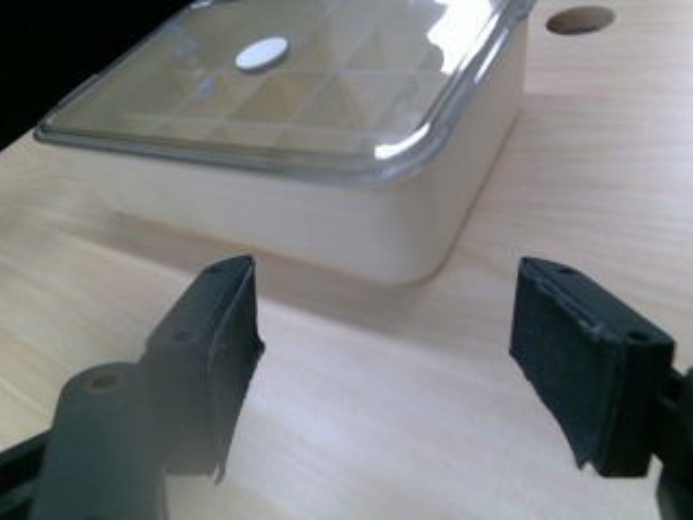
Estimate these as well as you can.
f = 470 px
The box near (319, 217) or the spot at pixel (191, 302): which one is nearer the camera?

spot at pixel (191, 302)

depth of the spot at pixel (245, 289)
Use cm. Digits only.

9.1

Which is the closer of the two, the spot at pixel (548, 313) or the spot at pixel (665, 263)?

spot at pixel (548, 313)

Give me the range from the camera to the spot at pixel (421, 447). Use cm. Digits only.

18.9

